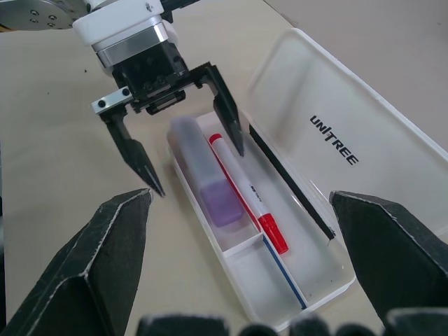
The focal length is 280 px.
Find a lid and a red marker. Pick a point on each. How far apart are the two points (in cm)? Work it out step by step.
Lid: at (334, 134), depth ≈ 21.2 cm
Red marker: at (249, 197), depth ≈ 23.1 cm
Gap across the image ≈ 8.1 cm
Depth gap = 23.1 - 21.2 = 1.9 cm
Total distance = √(gap across the image² + depth gap²) = √(8.1² + 1.9²) = 8.3 cm
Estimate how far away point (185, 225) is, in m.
0.235
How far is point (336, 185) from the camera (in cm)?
21.4
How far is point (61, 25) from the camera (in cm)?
22.5
